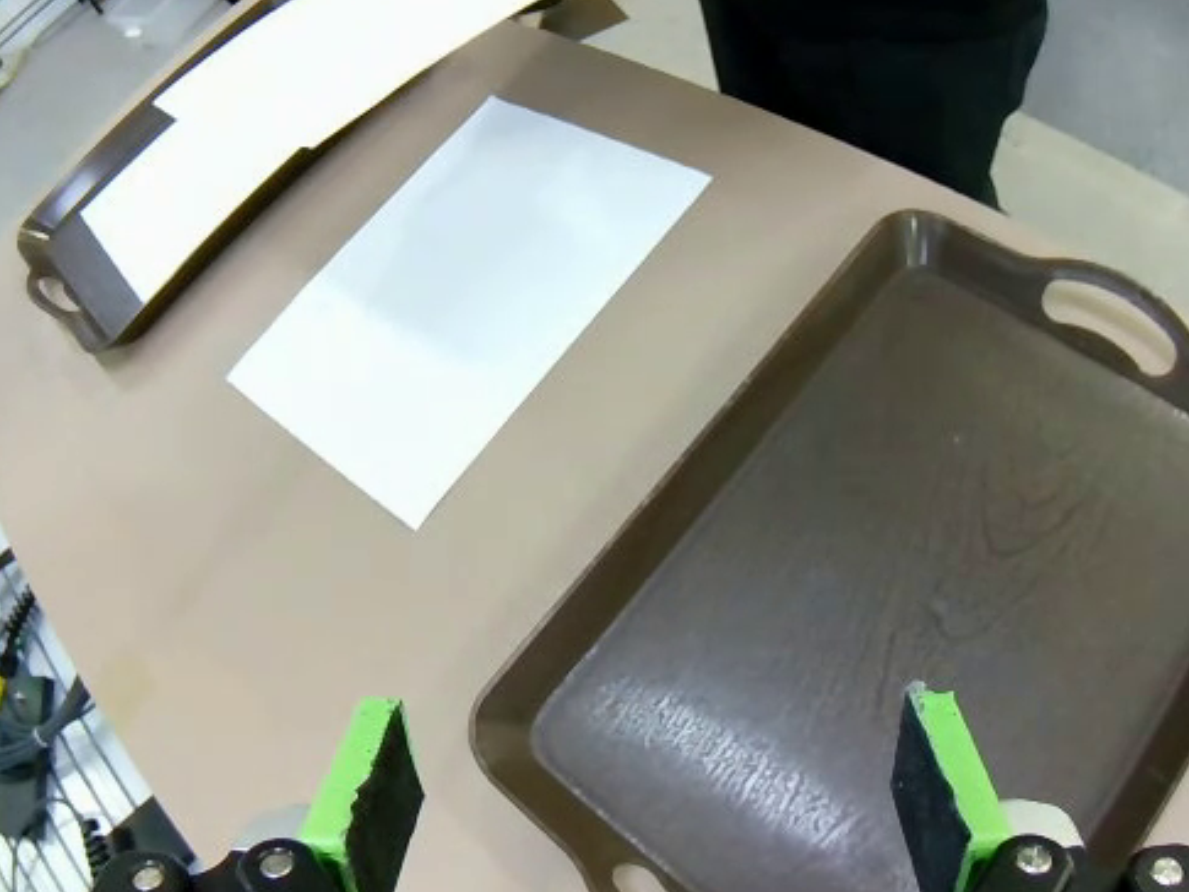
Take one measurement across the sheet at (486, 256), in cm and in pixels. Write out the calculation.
Real span ≈ 30.3 cm
Edges: (320, 455), (591, 132)
Span in the image = sqrt((591 - 320)^2 + (455 - 132)^2) = 422 px
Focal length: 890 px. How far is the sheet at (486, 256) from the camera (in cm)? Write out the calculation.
Depth = focal length * real span / span in the image = 890 * 30.3 / 422 = 63.9 cm
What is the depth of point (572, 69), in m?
0.677
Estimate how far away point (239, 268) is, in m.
0.705
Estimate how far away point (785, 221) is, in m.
0.535
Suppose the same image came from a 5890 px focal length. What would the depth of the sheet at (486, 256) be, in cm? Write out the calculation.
Depth = focal length * real span / span in the image = 5890 * 30.3 / 422 = 422.9 cm
